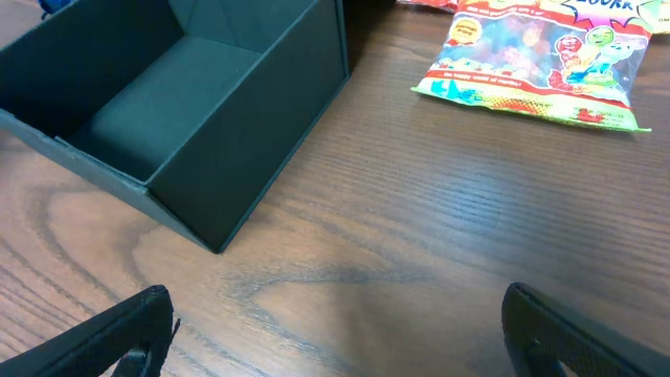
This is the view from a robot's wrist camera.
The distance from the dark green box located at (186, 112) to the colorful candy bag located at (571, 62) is 11.8 inches.
